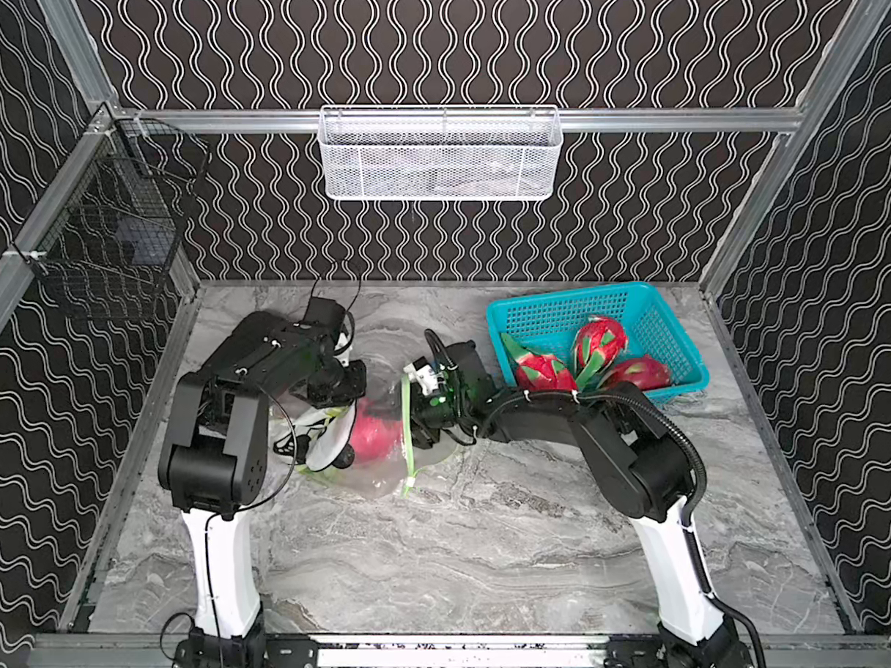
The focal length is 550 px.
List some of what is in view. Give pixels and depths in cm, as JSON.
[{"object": "black wire basket", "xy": [120, 227], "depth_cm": 92.7}]
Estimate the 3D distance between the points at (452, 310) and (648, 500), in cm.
68.6
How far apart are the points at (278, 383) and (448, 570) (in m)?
0.426
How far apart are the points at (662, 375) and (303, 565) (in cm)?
69.1
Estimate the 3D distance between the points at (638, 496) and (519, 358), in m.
0.458
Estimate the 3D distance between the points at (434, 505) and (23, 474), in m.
0.600
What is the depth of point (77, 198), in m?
0.807
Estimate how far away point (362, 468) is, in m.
0.953
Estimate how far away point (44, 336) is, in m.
0.800
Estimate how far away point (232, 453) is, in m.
0.545
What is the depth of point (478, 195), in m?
0.934
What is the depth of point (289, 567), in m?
0.850
